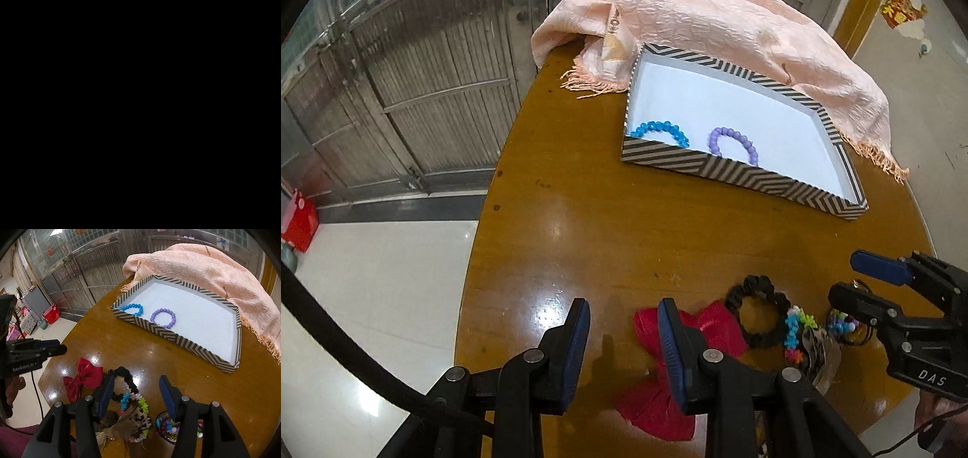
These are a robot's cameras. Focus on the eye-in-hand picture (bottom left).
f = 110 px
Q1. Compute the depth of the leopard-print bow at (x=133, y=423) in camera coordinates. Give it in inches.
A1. 5.0 in.

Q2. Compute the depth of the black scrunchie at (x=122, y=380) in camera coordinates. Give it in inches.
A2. 7.9 in.

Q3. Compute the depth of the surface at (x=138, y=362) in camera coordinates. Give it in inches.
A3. 8.5 in.

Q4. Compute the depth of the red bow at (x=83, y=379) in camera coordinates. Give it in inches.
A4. 7.7 in.

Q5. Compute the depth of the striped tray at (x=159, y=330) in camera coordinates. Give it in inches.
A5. 8.6 in.

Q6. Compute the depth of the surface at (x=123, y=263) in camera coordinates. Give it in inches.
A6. 25.3 in.

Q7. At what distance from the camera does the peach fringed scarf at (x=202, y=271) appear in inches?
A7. 9.4 in.

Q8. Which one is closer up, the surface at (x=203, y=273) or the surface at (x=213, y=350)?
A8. The surface at (x=213, y=350).

